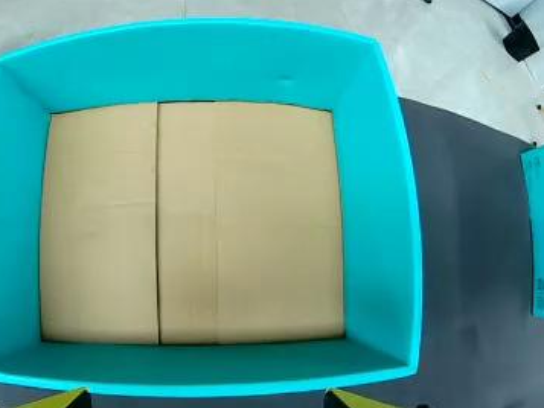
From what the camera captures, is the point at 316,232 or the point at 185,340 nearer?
the point at 185,340

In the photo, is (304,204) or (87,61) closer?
(87,61)

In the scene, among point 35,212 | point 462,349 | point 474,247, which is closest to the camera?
point 35,212

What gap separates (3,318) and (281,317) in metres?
0.29

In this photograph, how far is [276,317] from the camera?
0.33 meters

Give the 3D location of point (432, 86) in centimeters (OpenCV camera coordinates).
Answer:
(62.3, -47.5, 107.4)

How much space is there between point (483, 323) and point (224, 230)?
0.41 metres

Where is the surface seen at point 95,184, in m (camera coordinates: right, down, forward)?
(-0.195, -0.029, 0.324)

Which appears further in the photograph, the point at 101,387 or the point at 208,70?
the point at 208,70

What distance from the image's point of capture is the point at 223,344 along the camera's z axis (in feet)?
1.03

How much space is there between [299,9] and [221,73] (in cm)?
95.9

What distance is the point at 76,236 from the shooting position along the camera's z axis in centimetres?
30.8

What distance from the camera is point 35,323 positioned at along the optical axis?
0.870 feet

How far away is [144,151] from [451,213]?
16.34 inches

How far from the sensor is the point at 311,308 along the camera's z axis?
34.4 cm

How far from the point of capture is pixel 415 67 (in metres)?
1.08

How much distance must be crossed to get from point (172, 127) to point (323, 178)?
0.18m

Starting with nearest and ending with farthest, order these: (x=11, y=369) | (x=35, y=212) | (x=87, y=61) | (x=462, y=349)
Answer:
1. (x=11, y=369)
2. (x=87, y=61)
3. (x=35, y=212)
4. (x=462, y=349)

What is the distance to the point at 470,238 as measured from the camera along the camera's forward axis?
16.46 inches

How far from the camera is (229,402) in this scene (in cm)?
30.6

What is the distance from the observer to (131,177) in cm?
33.3

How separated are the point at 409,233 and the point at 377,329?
0.330 ft

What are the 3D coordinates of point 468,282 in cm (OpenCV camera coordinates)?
(29.6, 9.5, 40.3)
